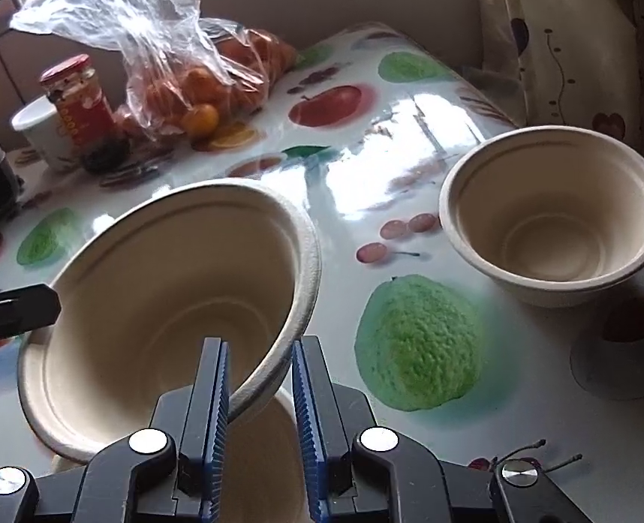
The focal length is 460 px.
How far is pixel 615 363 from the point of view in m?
0.20

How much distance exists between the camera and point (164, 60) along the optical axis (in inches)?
18.51

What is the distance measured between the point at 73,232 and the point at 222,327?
0.974ft

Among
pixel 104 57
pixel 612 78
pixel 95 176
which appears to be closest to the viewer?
pixel 612 78

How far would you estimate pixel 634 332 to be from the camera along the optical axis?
20.9 centimetres

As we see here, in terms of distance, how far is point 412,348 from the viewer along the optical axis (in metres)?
0.25

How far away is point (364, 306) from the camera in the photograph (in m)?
0.28

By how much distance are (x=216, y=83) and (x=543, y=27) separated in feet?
1.25

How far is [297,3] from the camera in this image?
25.00 inches

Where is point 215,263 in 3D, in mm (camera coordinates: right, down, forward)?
(-47, 1, 202)

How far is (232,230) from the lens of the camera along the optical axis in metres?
0.19

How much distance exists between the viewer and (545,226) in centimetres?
27.0

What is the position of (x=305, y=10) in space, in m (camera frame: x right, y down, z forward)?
(-0.016, -0.388, 0.643)

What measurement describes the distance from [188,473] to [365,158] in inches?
13.49

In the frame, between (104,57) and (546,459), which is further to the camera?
(104,57)

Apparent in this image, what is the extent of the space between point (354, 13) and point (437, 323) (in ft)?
1.91

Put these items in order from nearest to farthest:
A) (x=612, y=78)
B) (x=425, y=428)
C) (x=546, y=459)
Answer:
(x=546, y=459) → (x=425, y=428) → (x=612, y=78)

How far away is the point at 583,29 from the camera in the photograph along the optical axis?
0.40 meters

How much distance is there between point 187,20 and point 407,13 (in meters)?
0.37

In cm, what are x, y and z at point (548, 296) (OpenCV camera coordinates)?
(10.6, 1.7, 19.7)

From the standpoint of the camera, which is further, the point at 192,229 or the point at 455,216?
the point at 455,216

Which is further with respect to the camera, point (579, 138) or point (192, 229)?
point (579, 138)

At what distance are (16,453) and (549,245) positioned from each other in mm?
364
